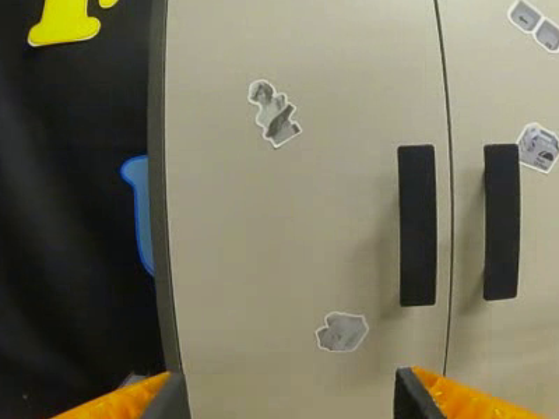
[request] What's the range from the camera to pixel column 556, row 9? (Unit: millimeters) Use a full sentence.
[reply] Seen from the camera, pixel column 556, row 9 lies at a depth of 321 mm.
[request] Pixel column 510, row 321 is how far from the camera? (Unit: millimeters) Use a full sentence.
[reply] The depth at pixel column 510, row 321 is 346 mm.
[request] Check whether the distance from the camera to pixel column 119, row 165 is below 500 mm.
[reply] no
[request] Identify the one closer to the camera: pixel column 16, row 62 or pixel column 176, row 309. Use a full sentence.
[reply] Of pixel column 16, row 62 and pixel column 176, row 309, nearest the camera position is pixel column 176, row 309.
